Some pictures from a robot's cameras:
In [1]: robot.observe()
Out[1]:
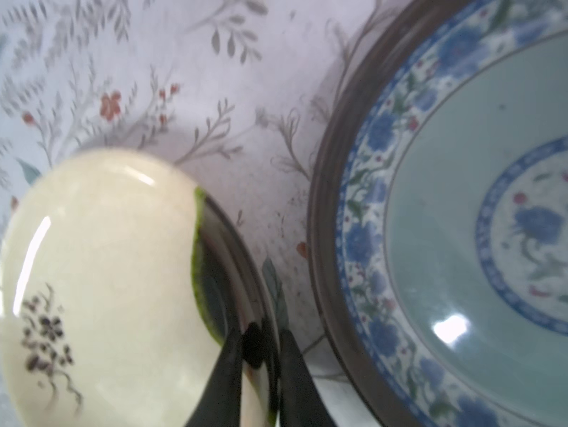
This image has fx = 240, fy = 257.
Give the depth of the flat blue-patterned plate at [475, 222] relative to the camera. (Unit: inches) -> approx. 3.2 inches
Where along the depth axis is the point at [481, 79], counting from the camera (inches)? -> approx. 3.0 inches
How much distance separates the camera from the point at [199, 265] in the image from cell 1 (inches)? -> approx. 3.8 inches
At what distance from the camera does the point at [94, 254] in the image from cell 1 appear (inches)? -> approx. 4.2 inches
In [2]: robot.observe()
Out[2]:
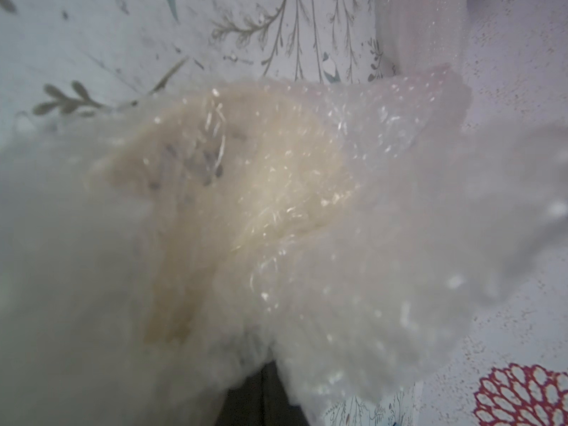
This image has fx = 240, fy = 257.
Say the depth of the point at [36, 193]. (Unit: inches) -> approx. 2.2 inches
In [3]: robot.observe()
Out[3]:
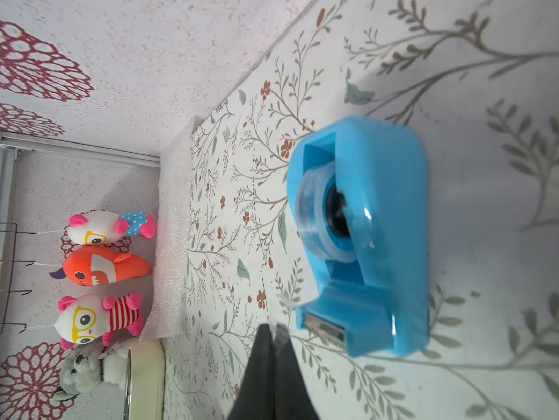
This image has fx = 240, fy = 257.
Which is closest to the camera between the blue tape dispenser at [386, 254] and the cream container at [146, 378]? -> the blue tape dispenser
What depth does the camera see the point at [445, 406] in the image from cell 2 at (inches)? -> approx. 18.3 inches
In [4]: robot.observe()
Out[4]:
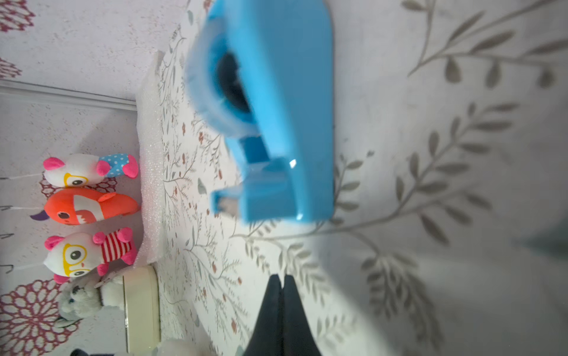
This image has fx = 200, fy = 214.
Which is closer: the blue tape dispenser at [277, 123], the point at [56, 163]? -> the blue tape dispenser at [277, 123]
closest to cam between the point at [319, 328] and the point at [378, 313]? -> the point at [378, 313]
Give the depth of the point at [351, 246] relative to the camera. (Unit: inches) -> approx. 3.4 inches
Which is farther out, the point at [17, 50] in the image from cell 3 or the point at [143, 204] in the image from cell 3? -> the point at [143, 204] in the image from cell 3
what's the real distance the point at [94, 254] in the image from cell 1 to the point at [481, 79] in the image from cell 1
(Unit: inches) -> approx. 6.5 inches
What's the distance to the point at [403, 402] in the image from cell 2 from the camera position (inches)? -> approx. 15.5 inches
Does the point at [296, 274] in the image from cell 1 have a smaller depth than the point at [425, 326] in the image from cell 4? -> no
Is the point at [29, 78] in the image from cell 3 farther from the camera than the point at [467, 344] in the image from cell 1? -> yes
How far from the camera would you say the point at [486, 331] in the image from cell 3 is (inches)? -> approx. 3.6 inches
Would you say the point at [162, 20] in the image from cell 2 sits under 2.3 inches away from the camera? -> no
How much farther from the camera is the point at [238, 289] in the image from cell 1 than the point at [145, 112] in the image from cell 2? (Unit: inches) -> 0.9 inches
